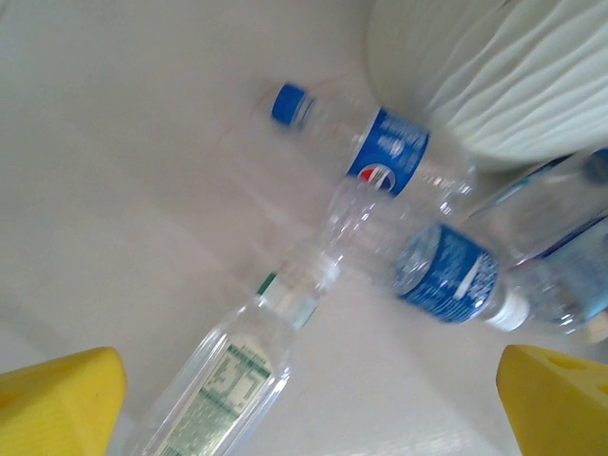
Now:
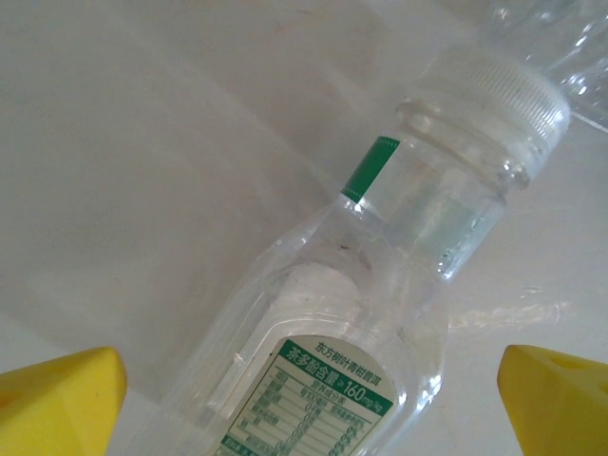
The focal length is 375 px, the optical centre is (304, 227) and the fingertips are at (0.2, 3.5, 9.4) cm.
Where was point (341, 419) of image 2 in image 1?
[250, 380]
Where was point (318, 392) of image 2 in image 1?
[241, 367]
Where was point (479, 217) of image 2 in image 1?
[308, 305]
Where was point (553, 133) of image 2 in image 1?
[332, 276]
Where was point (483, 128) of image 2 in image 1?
[308, 272]
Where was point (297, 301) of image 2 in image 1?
[235, 332]
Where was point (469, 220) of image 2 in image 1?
[304, 306]
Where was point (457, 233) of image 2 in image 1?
[299, 311]
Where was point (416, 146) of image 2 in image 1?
[286, 277]
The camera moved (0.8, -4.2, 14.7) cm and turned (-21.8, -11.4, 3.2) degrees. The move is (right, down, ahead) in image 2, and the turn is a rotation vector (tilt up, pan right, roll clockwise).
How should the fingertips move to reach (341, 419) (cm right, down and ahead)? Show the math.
Match in image 1: (250, 380)
Lens distortion: small
With the camera's turn undone = (250, 380) rotated by (21.8, 11.4, -3.2) degrees = (331, 229)
Parallax in y = 229 - 419 = -190 px
Pixels from centre = 229 - 227 = 2 px
Depth = (focal length * move down - pixels from centre * move ahead) / parallax = (375 * (-4.2) - 2 * 14.7) / (-190) = (-1575 - 29.4) / (-190) = -1604.4 / (-190) = 8.4 cm
Right of the camera = (x - centre x) * depth / focal length = (341 - 304) * 8.4 / 375 = 0.8 cm
Down from the camera = (y - centre y) * depth / focal length = (419 - 227) * 8.4 / 375 = 4.3 cm
Offset = (right, down, depth) - fingertips = (0.8, 4.3, 8.4) - (0.2, 3.5, 9.4) = (0.6, 0.8, -1.0) cm
If I closed now, would that point be between the fingertips? yes
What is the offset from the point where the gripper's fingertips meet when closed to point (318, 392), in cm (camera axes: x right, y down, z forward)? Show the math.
Match in image 1: (241, 367)
Lens distortion: small
With the camera's turn undone = (241, 367) rotated by (21.8, 11.4, -3.2) degrees = (322, 218)
Parallax in y = 218 - 392 = -174 px
Pixels from centre = 218 - 227 = -9 px
Depth = (focal length * move down - pixels from centre * move ahead) / parallax = (375 * (-4.2) - (-9) * 14.7) / (-174) = (-1575 - (-132.3)) / (-174) = -1442.7 / (-174) = 8.3 cm
Right of the camera = (x - centre x) * depth / focal length = (318 - 304) * 8.3 / 375 = 0.3 cm
Down from the camera = (y - centre y) * depth / focal length = (392 - 227) * 8.3 / 375 = 3.7 cm
Offset = (right, down, depth) - fingertips = (0.3, 3.7, 8.3) - (0.2, 3.5, 9.4) = (0.1, 0.2, -1.1) cm
If I closed now, would that point be between the fingertips? yes
